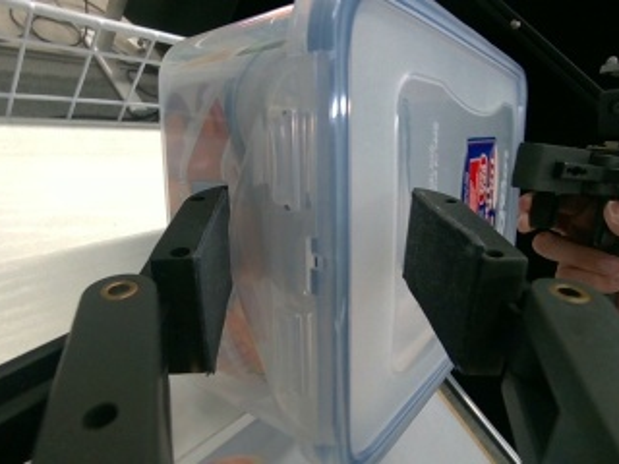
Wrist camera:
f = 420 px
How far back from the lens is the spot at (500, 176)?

about 8.9 in

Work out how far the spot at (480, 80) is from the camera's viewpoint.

about 7.7 in

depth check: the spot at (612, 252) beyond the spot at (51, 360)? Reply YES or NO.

YES

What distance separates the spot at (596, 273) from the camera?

about 10.6 in

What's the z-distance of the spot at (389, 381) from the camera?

about 5.9 in

